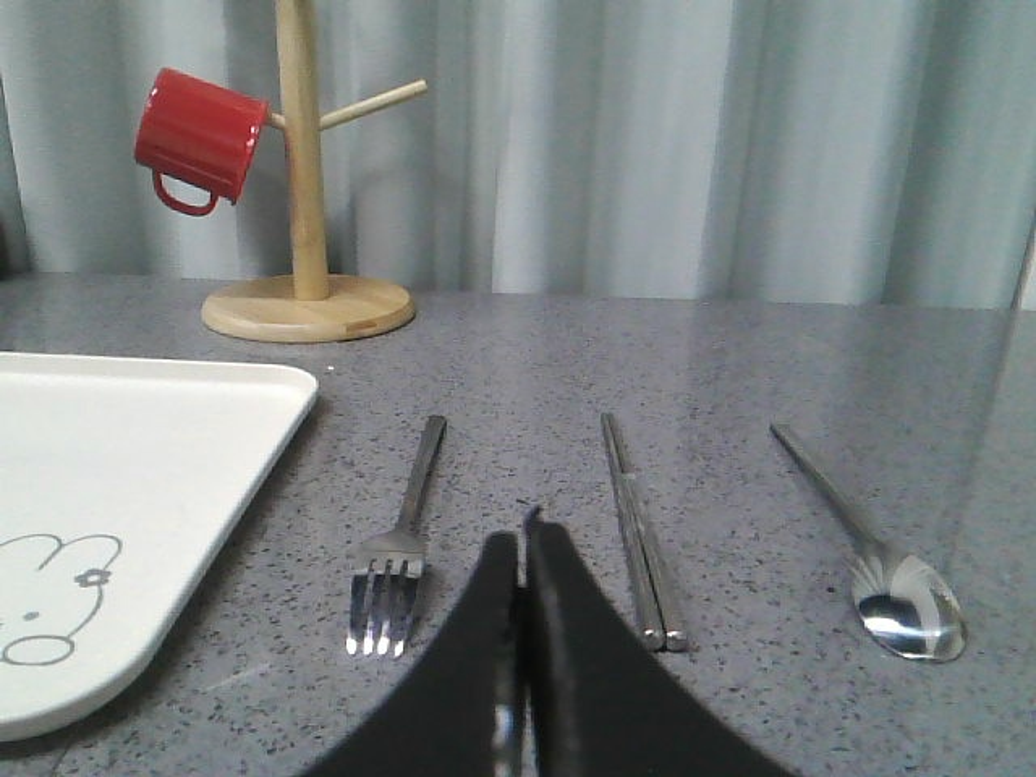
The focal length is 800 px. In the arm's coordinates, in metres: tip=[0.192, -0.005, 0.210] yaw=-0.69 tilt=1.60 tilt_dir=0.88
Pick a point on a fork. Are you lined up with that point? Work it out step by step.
Fork: pixel (405, 534)
Spot straight below the gripper: below the picture
Offset right in the picture ≈ -0.046 m
Offset up in the picture ≈ 0.173 m
Picture right, in the arm's axes = (cos(yaw), sin(yaw)) = (cos(-0.69), sin(-0.69)) = (0.771, -0.637)
Picture up, in the arm's axes = (-sin(yaw), cos(yaw)) = (0.637, 0.771)
Move = offset right × picture right + offset up × picture up = -0.046 × (0.771, -0.637) + 0.173 × (0.637, 0.771) = (0.075, 0.163) m
Goal = tip + move = (0.192, -0.005) + (0.075, 0.163) = (0.267, 0.158) m
Distance to move = √(0.075² + 0.163²) = 0.179 m
Lined up (within 0.02 m)? 0.179 ≥ 0.02, so no
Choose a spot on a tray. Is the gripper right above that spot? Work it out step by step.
Tray: pixel (146, 437)
Spot straight below the gripper: below the picture
Offset right in the picture ≈ -0.181 m
Offset up in the picture ≈ 0.254 m
Picture right, in the arm's axes = (cos(yaw), sin(yaw)) = (cos(-0.69), sin(-0.69)) = (0.771, -0.637)
Picture up, in the arm's axes = (-sin(yaw), cos(yaw)) = (0.637, 0.771)
Move = offset right × picture right + offset up × picture up = -0.181 × (0.771, -0.637) + 0.254 × (0.637, 0.771) = (0.022, 0.311) m
Goal = tip + move = (0.192, -0.005) + (0.022, 0.311) = (0.214, 0.306) m
Distance to move = √(0.022² + 0.311²) = 0.312 m
Lined up (within 0.02 m)? 0.312 ≥ 0.02, so no
